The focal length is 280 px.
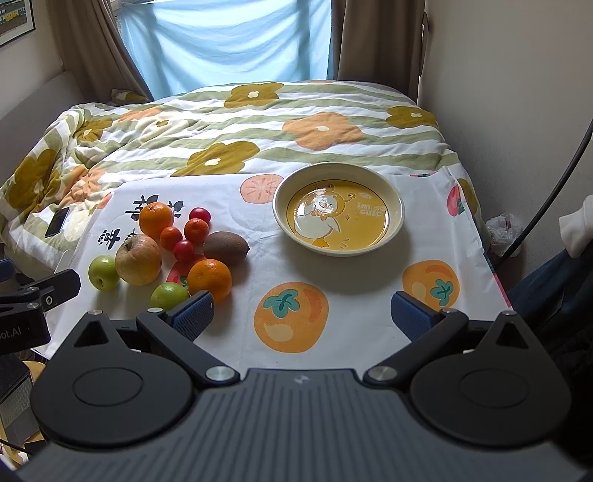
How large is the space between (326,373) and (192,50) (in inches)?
72.18

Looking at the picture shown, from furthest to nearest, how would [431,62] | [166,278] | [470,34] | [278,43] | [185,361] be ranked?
[278,43], [431,62], [470,34], [166,278], [185,361]

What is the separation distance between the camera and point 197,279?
1.045 feet

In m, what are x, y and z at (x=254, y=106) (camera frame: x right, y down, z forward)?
(-0.199, -0.541, 1.133)

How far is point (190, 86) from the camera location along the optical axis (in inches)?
59.64

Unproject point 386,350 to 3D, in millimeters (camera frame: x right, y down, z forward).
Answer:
(103, 145, 294)

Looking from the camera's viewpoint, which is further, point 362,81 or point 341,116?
point 362,81

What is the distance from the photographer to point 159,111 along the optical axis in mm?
1131

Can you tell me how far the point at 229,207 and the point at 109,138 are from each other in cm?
101.6

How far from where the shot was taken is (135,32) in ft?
3.84

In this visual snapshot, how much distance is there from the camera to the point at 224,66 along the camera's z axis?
1.45 meters

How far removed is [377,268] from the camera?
1.220 ft

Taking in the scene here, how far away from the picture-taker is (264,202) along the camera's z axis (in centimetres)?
46.3

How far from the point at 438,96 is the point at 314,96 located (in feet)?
2.10

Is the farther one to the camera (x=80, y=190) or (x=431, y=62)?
(x=431, y=62)

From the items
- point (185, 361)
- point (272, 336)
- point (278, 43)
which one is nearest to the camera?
point (185, 361)

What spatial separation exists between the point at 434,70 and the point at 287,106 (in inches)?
31.80

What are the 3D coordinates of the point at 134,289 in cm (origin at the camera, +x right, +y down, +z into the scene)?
(-24.7, 9.1, 35.3)

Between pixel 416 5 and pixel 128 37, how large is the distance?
1717 millimetres

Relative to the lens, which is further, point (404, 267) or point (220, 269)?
point (404, 267)

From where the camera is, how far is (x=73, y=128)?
0.88m

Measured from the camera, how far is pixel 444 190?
45.9 cm

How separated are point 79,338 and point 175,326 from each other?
0.123 ft
